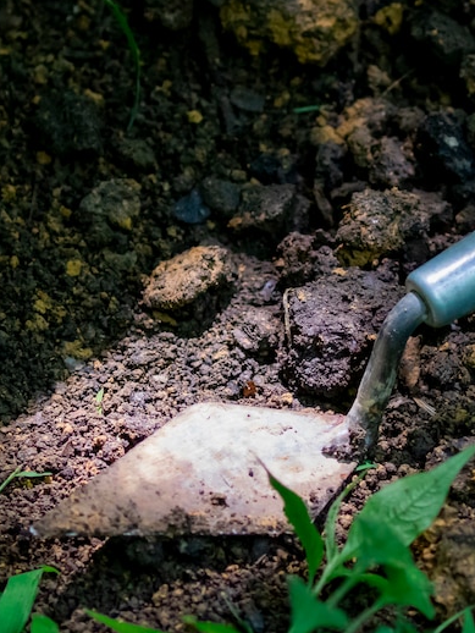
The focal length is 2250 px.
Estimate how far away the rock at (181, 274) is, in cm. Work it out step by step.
Edges: (142, 299), (230, 257)
Actual size: about 3.4 cm
Size in the image = sqrt((230 - 142)^2 + (299 - 257)^2) = 98 px
Depth = focal length * actual size / size in the image = 2250 * 3.4 / 98 = 78.1 cm
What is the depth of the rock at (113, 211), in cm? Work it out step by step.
Edges: (78, 207), (141, 207)
Actual size: about 2.2 cm
Size in the image = 141 - 78 = 63 px
Depth = focal length * actual size / size in the image = 2250 * 2.2 / 63 = 78.6 cm
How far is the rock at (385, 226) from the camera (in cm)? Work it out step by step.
Edges: (342, 216), (448, 216)
Actual size: about 3.7 cm
Size in the image = 448 - 342 = 106 px
Depth = focal length * actual size / size in the image = 2250 * 3.7 / 106 = 78.5 cm
